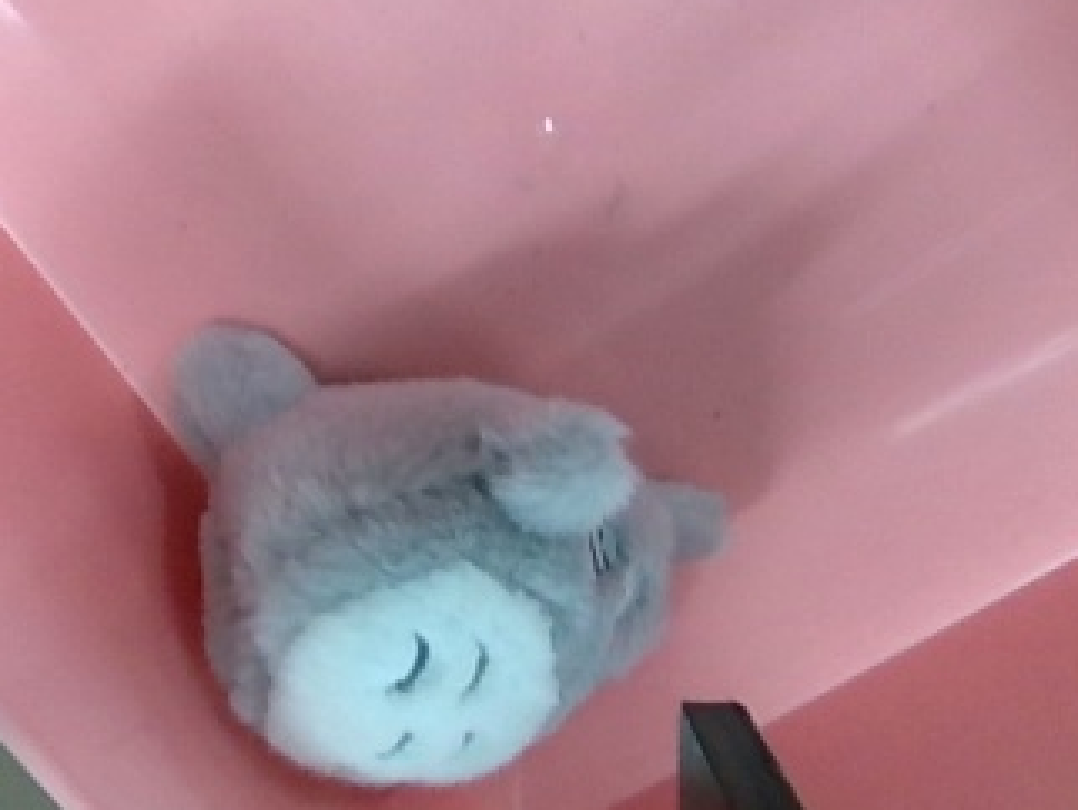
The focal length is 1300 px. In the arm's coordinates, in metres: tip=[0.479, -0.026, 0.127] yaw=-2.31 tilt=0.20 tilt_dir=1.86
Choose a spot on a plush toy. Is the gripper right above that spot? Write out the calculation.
Plush toy: pixel (436, 553)
Going straight down, the gripper lands at: (357, 488)
Offset right in the image ≈ 0.014 m
Offset up in the image ≈ -0.008 m
Image right, in the arm's axes = (cos(yaw), sin(yaw)) = (cos(-2.31), sin(-2.31)) = (-0.674, -0.739)
Image up, in the arm's axes = (-sin(yaw), cos(yaw)) = (0.739, -0.674)
Move = offset right · image right + offset up · image up = 0.014 · (-0.674, -0.739) + (-0.008) · (0.739, -0.674) = (-0.015, -0.005) m
Target = tip + move = (0.479, -0.026) + (-0.015, -0.005) = (0.464, -0.031) m
Length of the move = √((-0.015)² + (-0.005)²) = 0.016 m
Lined up (within 0.02 m)? 0.016 < 0.02, so yes
